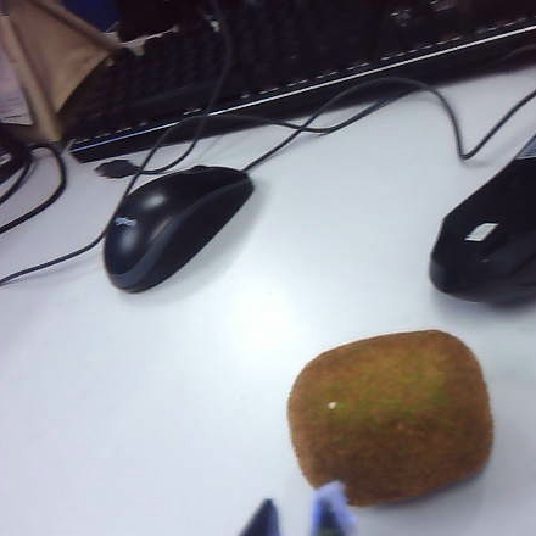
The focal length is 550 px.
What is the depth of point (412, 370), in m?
0.173
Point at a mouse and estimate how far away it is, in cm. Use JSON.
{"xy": [167, 218], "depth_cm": 32.8}
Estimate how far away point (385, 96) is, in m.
0.402
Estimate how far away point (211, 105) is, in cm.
42.7
